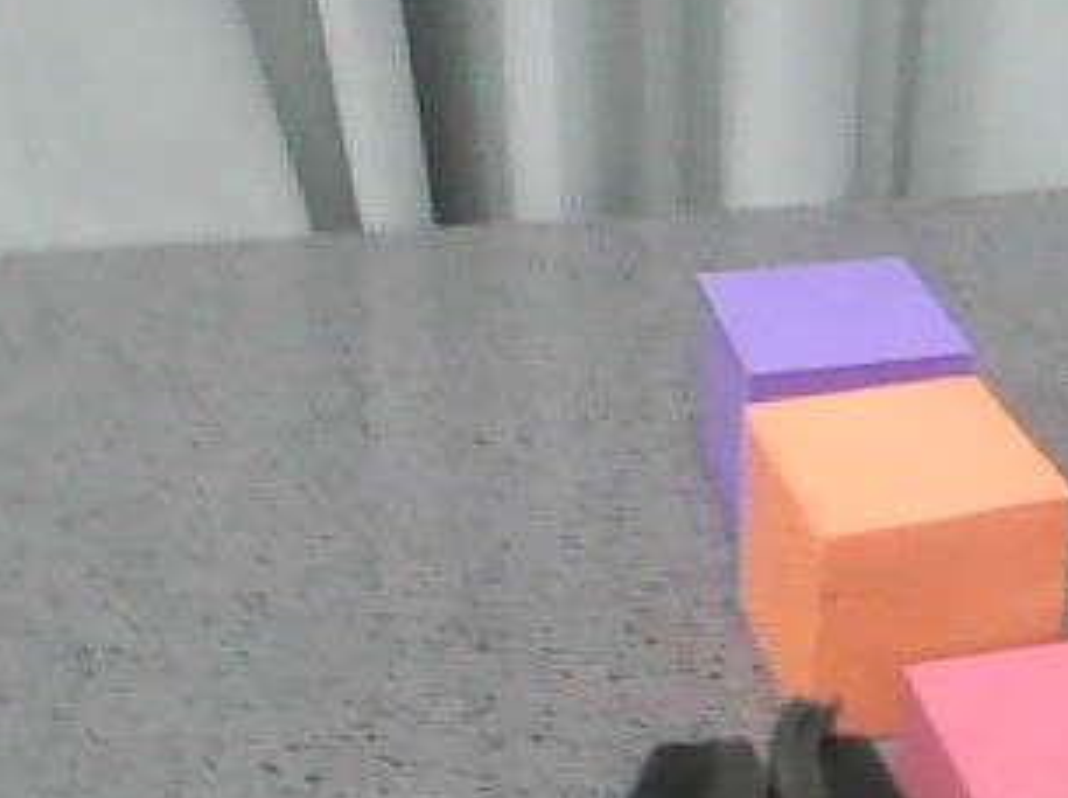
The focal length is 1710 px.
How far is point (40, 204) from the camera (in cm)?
62.0
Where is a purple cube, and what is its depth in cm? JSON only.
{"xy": [789, 330], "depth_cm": 45.1}
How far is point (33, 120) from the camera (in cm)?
60.6
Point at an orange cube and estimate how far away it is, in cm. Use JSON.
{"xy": [905, 505], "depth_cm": 37.8}
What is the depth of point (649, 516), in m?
0.482
